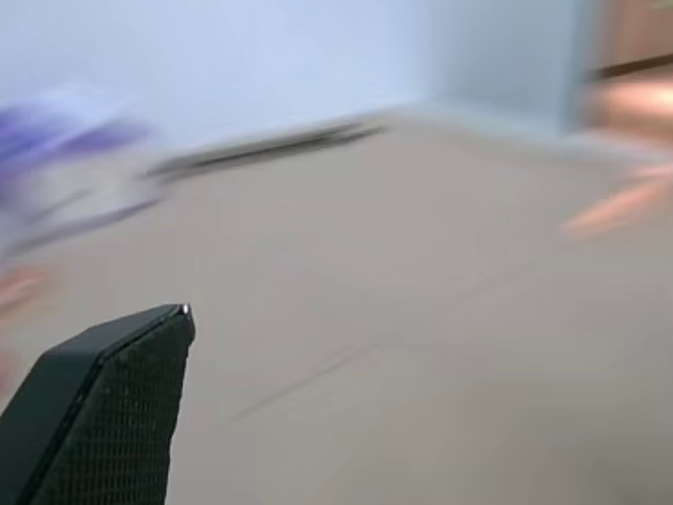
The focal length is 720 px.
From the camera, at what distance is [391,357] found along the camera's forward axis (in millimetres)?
372

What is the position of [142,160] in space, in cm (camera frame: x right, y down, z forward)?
(-14.6, -6.9, 55.0)

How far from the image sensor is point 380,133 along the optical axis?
830mm

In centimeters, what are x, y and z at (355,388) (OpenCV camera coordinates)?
(0.9, 6.6, 34.5)

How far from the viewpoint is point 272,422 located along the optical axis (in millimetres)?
320

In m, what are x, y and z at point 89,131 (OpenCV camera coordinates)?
(-0.182, -0.089, 0.542)

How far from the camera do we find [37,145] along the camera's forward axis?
1.726 feet

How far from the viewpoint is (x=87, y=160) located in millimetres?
522

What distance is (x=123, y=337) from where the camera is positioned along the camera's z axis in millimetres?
82

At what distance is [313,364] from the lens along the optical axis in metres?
0.366

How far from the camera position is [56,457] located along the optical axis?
2.49 inches

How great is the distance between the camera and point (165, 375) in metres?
0.091
